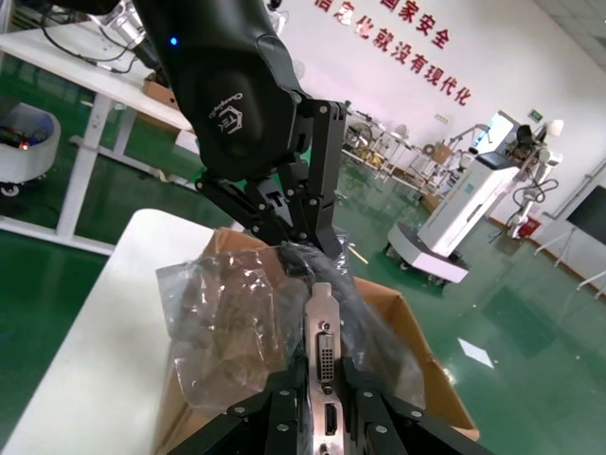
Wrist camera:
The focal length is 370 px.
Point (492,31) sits 6.20m from the camera.
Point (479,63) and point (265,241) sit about 7.44m from each other.
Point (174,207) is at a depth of 2.23m.
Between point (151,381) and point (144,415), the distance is 0.05m.
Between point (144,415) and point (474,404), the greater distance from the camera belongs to point (474,404).
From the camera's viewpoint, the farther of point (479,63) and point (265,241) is point (479,63).
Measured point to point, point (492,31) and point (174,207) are 6.45m apart.
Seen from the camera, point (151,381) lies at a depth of 0.45m.
